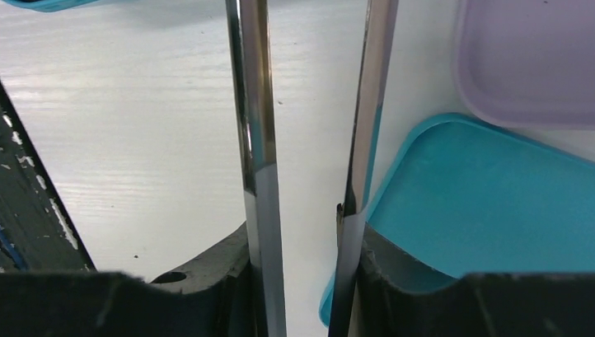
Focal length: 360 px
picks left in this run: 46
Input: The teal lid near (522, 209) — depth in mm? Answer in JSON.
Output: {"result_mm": 202}
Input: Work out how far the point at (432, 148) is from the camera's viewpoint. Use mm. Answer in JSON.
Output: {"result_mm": 192}
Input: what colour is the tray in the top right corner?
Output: It's a muted purple.
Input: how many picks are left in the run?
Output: There are 46 picks left.
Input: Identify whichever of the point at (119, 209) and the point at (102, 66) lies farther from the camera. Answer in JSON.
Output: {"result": "point at (119, 209)"}
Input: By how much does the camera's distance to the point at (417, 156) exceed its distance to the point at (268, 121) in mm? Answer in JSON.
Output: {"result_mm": 125}
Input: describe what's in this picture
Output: Two long metallic gripper fingers reach over a pale surface, with a teal tray and a purple tray on the right, part of another teal item at the top left and a dark strip with light marks along the left edge.
